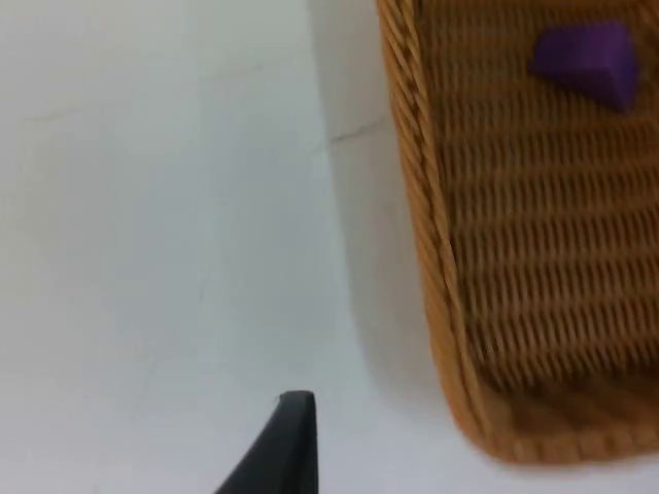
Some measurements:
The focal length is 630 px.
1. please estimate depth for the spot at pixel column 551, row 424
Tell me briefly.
Somewhere near 27.7cm.
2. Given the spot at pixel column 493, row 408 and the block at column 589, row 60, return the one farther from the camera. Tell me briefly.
The block at column 589, row 60 is more distant.
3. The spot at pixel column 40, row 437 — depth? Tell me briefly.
The depth is 30.0cm.
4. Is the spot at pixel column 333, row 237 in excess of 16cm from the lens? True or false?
True.
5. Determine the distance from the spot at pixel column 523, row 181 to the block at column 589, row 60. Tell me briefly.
About 7.4cm apart.
